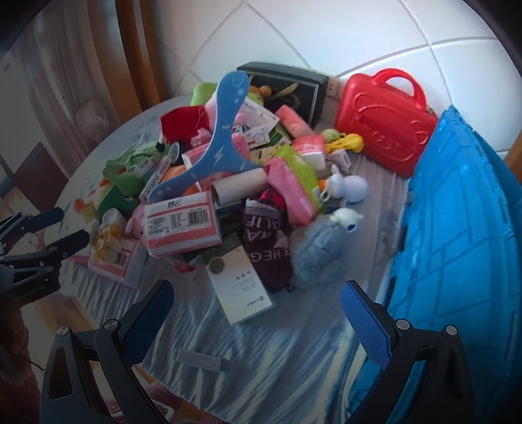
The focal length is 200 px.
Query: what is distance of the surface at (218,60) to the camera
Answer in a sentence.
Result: The camera is 23 inches from the surface at (218,60).
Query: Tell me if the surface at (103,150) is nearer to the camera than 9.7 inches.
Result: No.
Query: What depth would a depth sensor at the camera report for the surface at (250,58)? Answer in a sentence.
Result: It's about 21 inches away.
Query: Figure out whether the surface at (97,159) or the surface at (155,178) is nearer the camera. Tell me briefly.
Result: The surface at (155,178), I think.
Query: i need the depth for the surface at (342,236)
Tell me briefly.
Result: Roughly 12 inches from the viewpoint.
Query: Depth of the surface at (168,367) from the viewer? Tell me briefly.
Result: Roughly 10 inches from the viewpoint.
